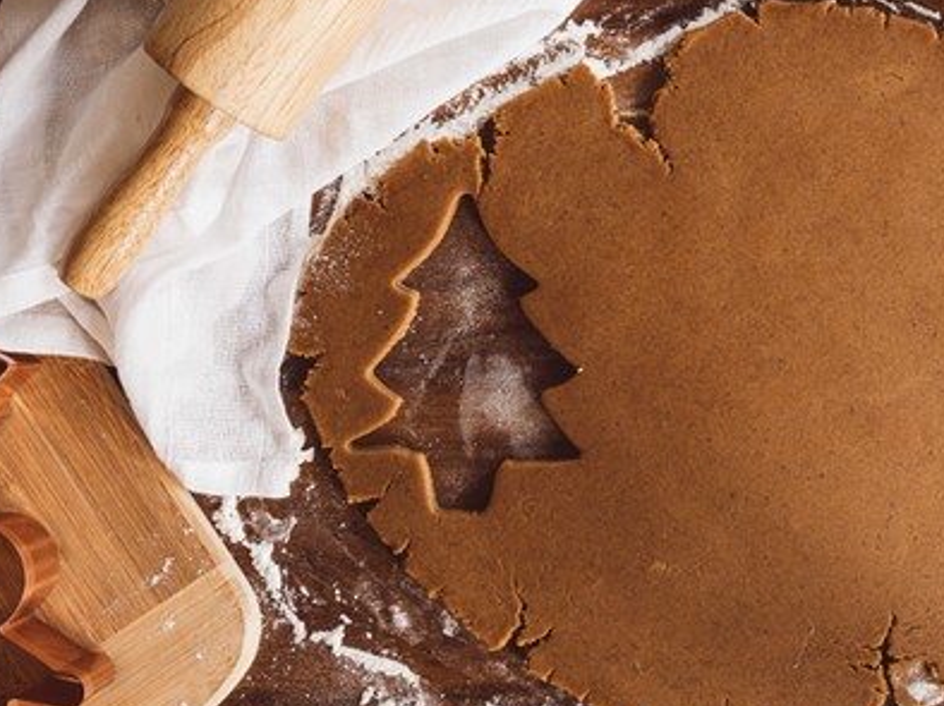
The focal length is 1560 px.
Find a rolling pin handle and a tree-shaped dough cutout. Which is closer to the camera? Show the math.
Rolling pin handle: at (144, 197), depth ≈ 46.5 cm
Tree-shaped dough cutout: at (470, 369), depth ≈ 57.4 cm
Depths: 46.5 < 57.4
Closer to the camera: rolling pin handle
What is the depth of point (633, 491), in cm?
56.0
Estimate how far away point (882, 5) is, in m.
0.565
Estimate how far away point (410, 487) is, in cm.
56.7
